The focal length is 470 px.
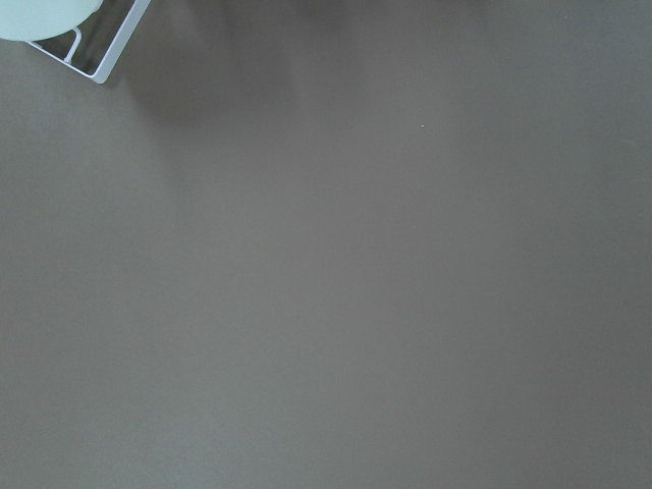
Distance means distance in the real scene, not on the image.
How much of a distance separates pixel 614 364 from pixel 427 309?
140 millimetres

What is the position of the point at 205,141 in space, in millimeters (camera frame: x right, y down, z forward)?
(-91, -80, 355)

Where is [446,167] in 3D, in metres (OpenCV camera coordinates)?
(0.088, -0.058, 0.346)

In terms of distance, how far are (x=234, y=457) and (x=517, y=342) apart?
0.739ft

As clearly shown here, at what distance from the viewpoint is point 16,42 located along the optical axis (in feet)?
1.179

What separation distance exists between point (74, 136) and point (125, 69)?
64 millimetres

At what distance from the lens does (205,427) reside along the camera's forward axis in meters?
0.356

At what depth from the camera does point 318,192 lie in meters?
0.351

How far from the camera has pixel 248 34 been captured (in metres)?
0.353

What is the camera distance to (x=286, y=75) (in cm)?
35.2

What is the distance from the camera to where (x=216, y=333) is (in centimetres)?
35.5

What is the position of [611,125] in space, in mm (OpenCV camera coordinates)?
(206, -88, 340)

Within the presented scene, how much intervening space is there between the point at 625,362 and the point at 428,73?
252mm

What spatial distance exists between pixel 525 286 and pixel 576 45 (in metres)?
0.179

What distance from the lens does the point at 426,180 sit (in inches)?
13.67

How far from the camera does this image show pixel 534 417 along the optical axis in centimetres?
34.3

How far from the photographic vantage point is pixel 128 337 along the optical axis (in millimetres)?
358

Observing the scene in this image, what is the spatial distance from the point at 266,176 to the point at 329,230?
0.062 meters
